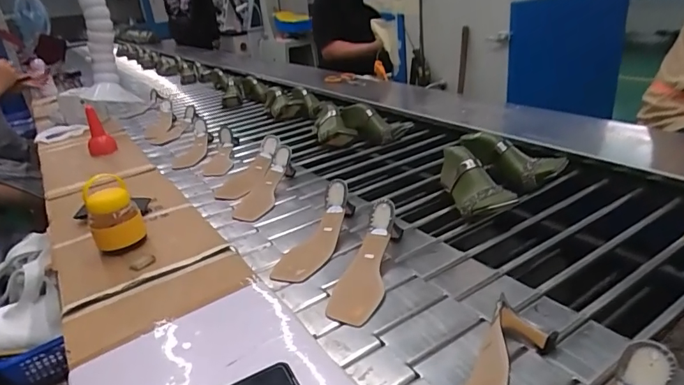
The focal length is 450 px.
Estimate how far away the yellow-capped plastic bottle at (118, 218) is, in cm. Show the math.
Edges: (99, 173), (125, 250)
Actual size ≈ 13.3 cm
Size in the image = √((125 - 99)² + (250 - 173)²) = 81 px
Distance = focal length × actual size / size in the image = 450 × 13.3 / 81 = 73.9 cm
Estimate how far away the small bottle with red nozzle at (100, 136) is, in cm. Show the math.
Edges: (89, 104), (99, 156)
Actual size ≈ 14.3 cm
Size in the image = √((99 - 89)² + (156 - 104)²) = 53 px
Distance = focal length × actual size / size in the image = 450 × 14.3 / 53 = 121.4 cm
